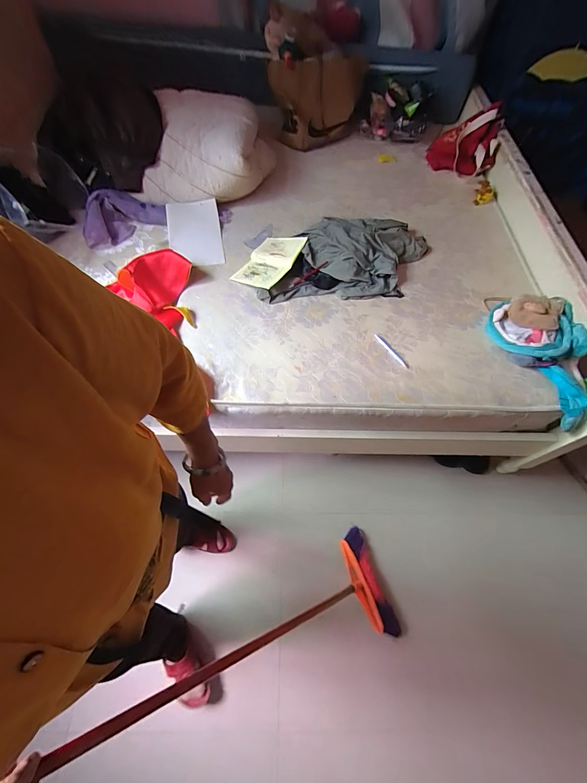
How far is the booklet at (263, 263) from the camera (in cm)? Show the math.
Edges: (230, 279), (306, 237)
Real span ≈ 29.7 cm
Apparent span = √((306 - 230)² + (279 - 237)²) = 87 px
Focal length ≈ 330 px
Distance = focal length × real span / apparent span = 330 × 29.7 / 87 = 112.7 cm
